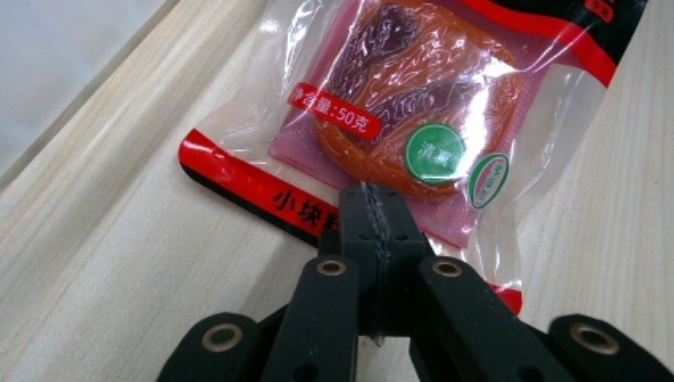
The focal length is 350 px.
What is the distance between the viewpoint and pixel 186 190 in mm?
111

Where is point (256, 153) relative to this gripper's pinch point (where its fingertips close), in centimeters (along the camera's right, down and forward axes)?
(-3.7, -2.0, 0.5)

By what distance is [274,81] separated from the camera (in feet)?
0.421

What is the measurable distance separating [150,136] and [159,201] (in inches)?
0.93

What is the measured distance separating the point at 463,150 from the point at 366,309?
56 millimetres

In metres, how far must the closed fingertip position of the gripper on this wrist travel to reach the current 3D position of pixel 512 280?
0.055

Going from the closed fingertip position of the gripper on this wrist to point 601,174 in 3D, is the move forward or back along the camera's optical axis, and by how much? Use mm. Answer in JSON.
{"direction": "forward", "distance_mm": 23}

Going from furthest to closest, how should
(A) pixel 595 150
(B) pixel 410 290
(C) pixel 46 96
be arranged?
(A) pixel 595 150 > (C) pixel 46 96 > (B) pixel 410 290

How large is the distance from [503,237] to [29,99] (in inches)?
5.91

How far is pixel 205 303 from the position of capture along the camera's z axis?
10.1 centimetres

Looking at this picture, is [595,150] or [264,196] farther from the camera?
[595,150]

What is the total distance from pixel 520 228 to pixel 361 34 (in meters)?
0.087

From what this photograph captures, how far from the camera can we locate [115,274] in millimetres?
99

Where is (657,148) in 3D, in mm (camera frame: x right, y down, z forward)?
(136, -18, 145)

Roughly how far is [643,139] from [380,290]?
14.8cm

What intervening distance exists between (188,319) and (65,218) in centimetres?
4.8

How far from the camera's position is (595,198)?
0.133m

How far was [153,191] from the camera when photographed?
0.357ft

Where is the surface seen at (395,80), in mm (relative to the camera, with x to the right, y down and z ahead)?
(17, -33, 101)

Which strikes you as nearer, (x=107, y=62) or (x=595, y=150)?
(x=107, y=62)

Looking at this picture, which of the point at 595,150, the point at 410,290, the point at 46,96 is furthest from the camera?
the point at 595,150

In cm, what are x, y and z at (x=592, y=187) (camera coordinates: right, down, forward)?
(10.0, -0.2, 13.4)

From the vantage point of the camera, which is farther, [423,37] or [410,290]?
[423,37]

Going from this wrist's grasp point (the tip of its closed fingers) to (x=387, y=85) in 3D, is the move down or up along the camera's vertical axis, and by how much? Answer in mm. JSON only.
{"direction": "up", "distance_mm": 39}

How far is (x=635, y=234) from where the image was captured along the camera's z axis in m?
0.129

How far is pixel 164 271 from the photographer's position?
10.2 centimetres

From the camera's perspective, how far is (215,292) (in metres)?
0.102
